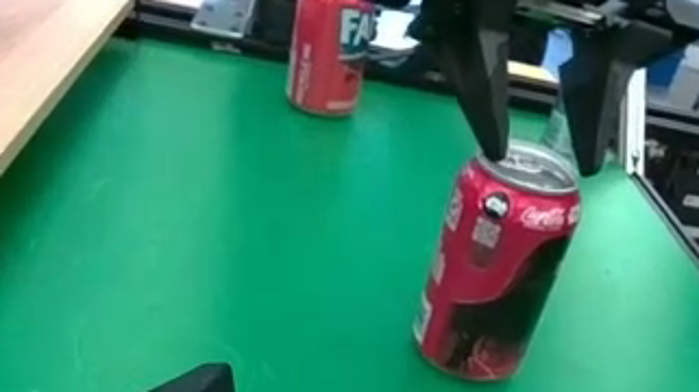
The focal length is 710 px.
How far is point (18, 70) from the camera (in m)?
0.47
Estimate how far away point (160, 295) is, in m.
0.39
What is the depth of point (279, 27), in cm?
72.1
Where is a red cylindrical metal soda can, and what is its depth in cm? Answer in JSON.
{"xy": [512, 212], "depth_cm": 33.7}
